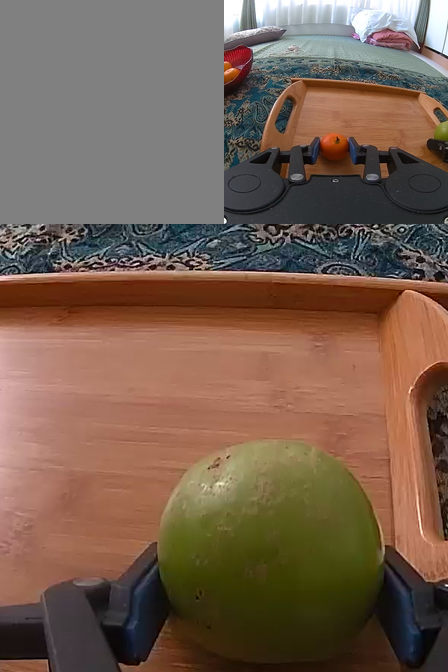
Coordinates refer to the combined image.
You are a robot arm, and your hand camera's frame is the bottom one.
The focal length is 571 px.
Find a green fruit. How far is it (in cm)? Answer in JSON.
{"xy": [272, 550], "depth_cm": 10.3}
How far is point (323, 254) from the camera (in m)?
0.365
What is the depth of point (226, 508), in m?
0.107
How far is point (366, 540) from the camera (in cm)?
11.0
